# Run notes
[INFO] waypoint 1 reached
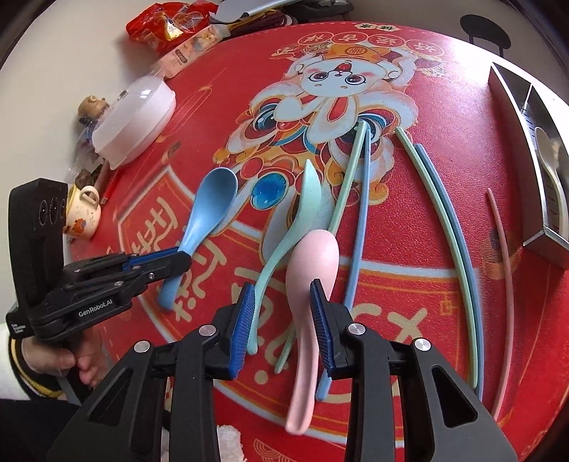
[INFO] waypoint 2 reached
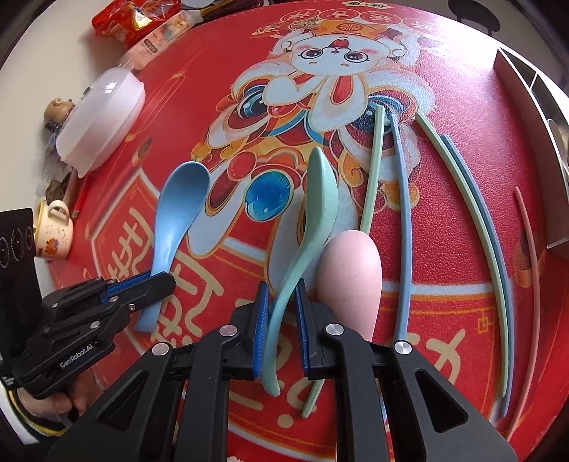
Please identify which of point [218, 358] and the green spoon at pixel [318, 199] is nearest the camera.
Point [218, 358].
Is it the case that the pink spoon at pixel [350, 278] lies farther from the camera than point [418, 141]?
No.
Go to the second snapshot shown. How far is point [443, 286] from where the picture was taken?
10.2 cm.
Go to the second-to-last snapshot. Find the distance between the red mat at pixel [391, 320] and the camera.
12.5 cm.
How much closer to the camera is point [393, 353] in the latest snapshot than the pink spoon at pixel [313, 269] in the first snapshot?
7.4 cm.
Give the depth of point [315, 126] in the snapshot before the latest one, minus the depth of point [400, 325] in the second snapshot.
10.4 cm.
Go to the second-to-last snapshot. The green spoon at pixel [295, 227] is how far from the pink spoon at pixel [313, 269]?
3.9 cm.
